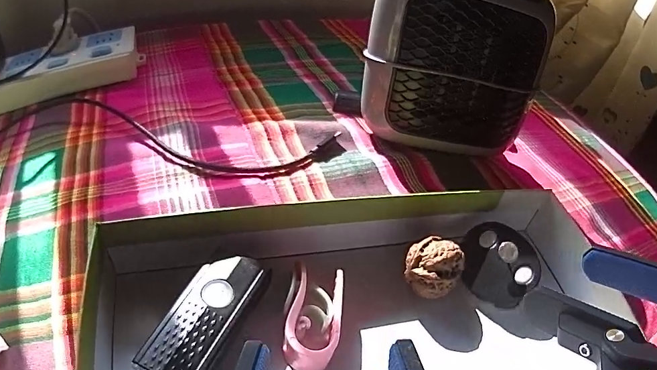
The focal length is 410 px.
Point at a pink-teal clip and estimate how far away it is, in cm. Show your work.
Location: (314, 315)
Edges: (286, 316), (340, 321)
Size in the image = sqrt((340 - 286)^2 + (321 - 316)^2) = 54 px
Real size: about 2.2 cm
Depth = focal length * real size / size in the image = 410 * 2.2 / 54 = 16.7 cm
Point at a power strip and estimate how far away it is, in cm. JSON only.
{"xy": [106, 57], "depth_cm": 27.9}
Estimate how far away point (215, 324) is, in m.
0.149
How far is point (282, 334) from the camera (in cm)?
17.3
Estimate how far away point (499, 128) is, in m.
0.250
